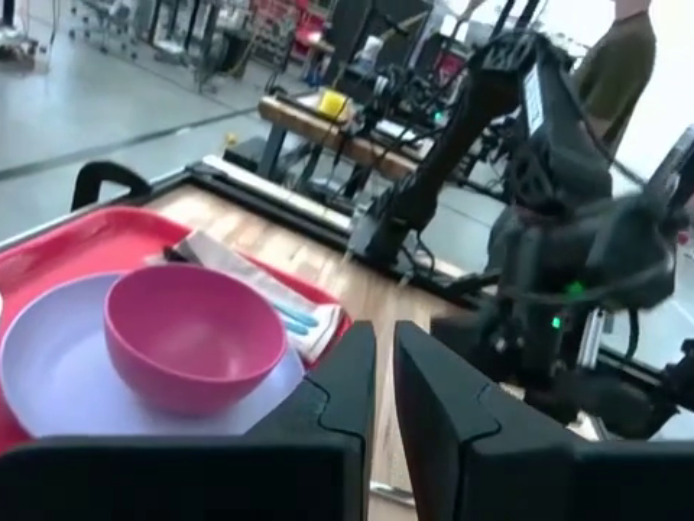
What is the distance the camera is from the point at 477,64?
1.946 ft

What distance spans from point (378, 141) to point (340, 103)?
31.9cm

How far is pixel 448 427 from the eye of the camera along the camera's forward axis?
0.233 ft

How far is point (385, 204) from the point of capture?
0.817 meters

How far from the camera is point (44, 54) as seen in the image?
384.3 centimetres

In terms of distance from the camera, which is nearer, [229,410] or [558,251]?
[558,251]

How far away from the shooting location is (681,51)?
151.91 inches

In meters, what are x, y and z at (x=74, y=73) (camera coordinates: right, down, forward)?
(-2.237, -1.538, 3.826)

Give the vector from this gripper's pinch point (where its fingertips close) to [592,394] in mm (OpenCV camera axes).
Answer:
(162, 73, 216)

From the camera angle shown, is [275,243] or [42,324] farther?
[275,243]

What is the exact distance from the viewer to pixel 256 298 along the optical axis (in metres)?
0.454

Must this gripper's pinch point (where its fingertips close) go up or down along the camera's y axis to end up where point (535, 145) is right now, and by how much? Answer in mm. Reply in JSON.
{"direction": "up", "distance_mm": 120}

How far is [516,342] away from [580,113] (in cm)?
24.0

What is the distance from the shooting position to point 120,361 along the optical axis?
1.141 feet

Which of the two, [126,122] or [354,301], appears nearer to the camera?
[354,301]

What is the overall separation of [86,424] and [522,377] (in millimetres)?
341

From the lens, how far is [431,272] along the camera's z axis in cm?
84.0

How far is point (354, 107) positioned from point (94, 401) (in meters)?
1.797

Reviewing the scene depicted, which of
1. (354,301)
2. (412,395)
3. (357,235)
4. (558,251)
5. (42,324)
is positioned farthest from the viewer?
(357,235)

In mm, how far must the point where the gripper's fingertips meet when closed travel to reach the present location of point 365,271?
695

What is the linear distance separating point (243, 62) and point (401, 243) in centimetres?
500.9

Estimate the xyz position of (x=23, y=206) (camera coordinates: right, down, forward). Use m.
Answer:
(-1.415, -0.238, 2.035)

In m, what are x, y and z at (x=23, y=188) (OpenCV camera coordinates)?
(-1.493, -0.331, 2.147)

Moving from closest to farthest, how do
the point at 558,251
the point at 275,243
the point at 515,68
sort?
the point at 558,251 → the point at 515,68 → the point at 275,243

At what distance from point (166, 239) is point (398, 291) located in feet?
1.221

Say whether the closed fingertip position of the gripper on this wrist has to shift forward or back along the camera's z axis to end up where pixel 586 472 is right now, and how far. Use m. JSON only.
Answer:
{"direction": "back", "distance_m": 0.070}

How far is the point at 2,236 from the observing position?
1.806 m
